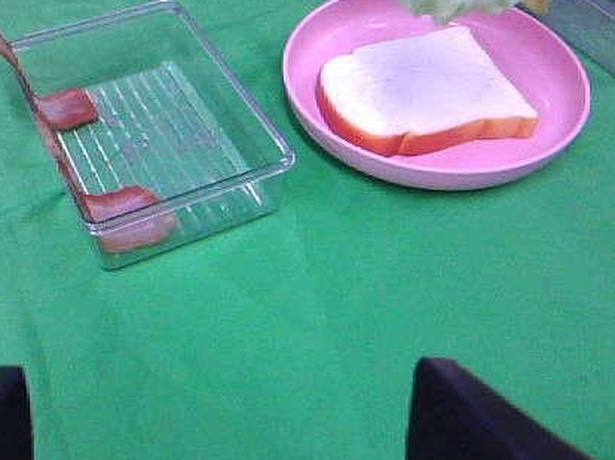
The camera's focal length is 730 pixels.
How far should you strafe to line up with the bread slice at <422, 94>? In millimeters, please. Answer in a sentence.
Centering the tool tip on the bread slice at <422, 94> calls for a sideways translation of 148 millimetres to the right.
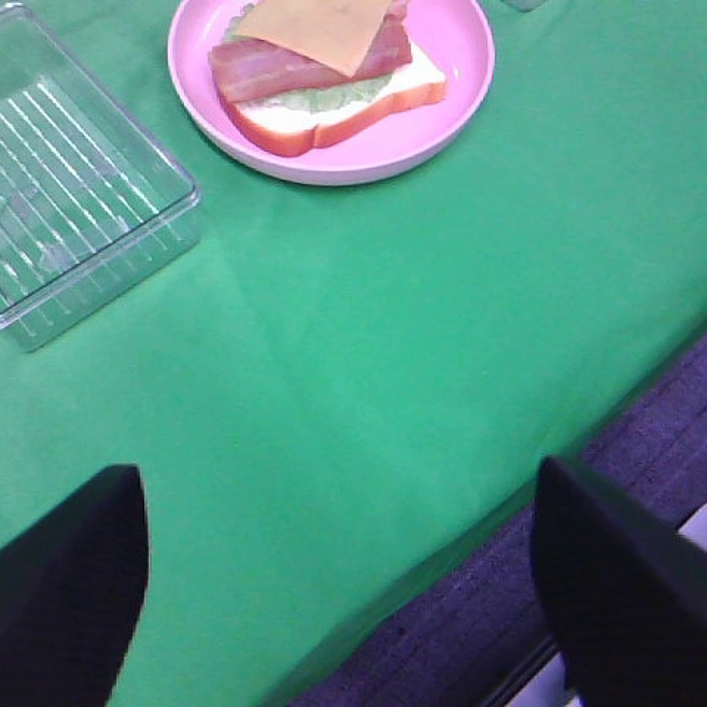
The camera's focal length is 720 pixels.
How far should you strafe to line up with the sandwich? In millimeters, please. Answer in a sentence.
Centering the tool tip on the sandwich calls for a sideways translation of 13 millimetres to the left.
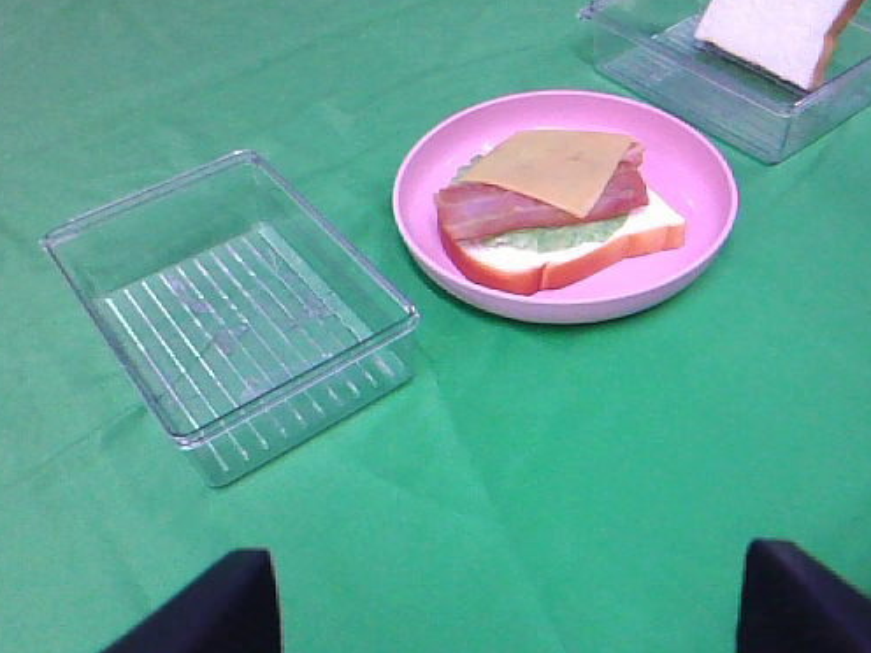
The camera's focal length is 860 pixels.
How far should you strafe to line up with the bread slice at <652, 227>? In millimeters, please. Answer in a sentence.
Centering the tool tip on the bread slice at <652, 227> calls for a sideways translation of 94 millimetres to the right.
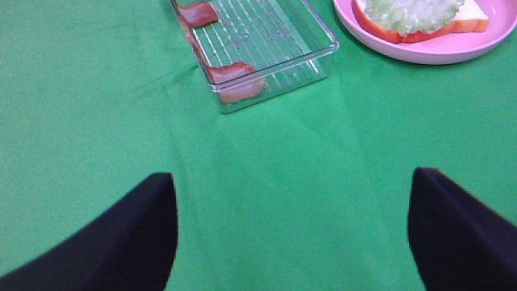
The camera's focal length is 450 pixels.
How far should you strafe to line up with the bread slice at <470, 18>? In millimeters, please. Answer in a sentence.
Centering the tool tip on the bread slice at <470, 18> calls for a sideways translation of 203 millimetres to the right.
